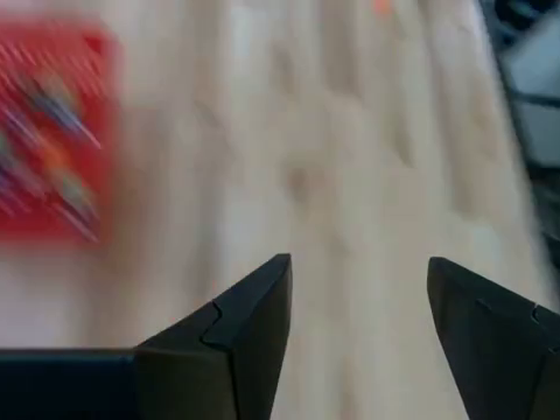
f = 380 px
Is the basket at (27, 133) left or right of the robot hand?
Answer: My answer: left.
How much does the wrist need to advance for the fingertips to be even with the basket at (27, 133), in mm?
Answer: Roughly 175mm.
